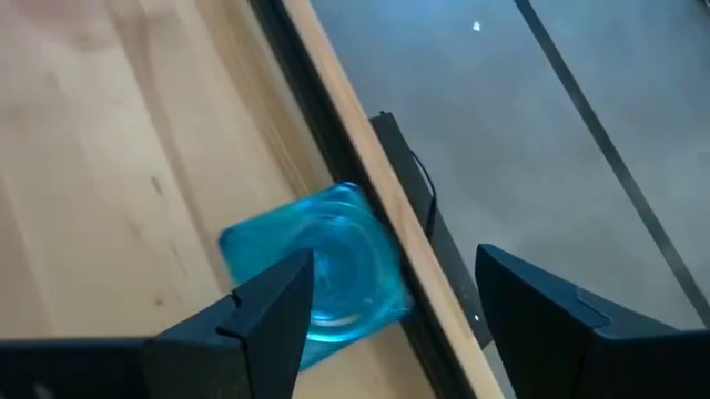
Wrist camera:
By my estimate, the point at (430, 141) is 129 centimeters from the camera.
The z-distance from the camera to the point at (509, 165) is 135 centimeters.
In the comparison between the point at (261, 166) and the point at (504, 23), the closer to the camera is the point at (261, 166).
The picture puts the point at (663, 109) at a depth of 162 centimeters.
